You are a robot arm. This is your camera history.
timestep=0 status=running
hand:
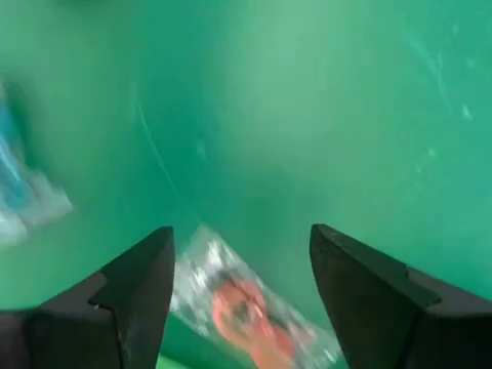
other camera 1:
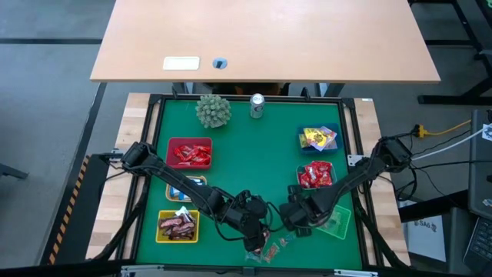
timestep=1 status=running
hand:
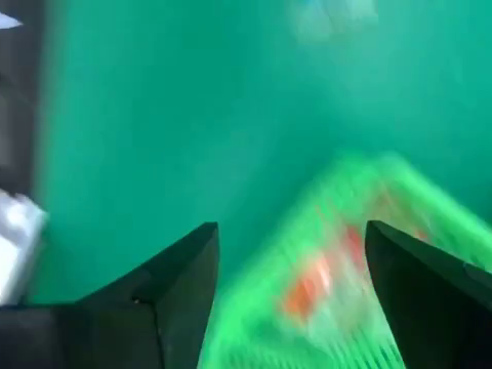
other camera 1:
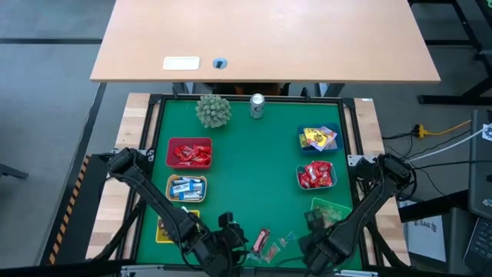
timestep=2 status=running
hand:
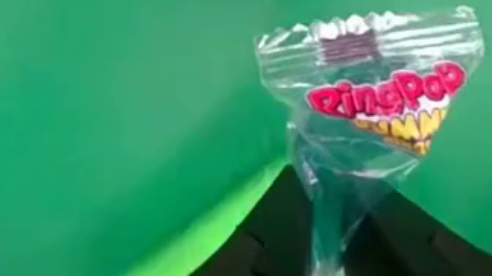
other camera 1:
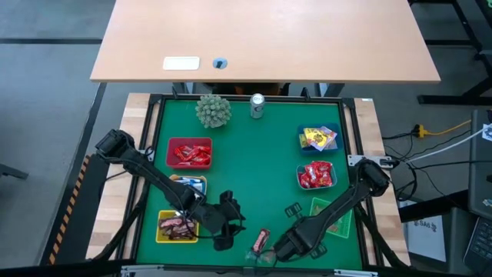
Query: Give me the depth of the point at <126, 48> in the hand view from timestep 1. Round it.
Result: Approximately 6 in
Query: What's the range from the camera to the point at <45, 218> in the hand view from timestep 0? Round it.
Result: Approximately 5 in
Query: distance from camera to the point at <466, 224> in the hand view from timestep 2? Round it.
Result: Approximately 8 in
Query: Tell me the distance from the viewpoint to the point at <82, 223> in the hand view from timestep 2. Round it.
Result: Approximately 9 in
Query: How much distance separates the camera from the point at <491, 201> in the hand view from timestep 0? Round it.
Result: Approximately 6 in
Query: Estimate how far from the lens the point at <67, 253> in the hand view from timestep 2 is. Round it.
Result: Approximately 9 in
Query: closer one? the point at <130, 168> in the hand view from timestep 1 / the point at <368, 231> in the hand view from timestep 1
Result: The point at <368, 231> in the hand view from timestep 1
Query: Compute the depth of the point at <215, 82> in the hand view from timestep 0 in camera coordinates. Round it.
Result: Approximately 5 in
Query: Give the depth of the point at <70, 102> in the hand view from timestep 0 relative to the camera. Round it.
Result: Approximately 5 in
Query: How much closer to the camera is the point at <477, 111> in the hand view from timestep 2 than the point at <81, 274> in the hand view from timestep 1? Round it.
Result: 2 in
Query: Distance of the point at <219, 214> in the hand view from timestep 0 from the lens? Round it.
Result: Approximately 6 in
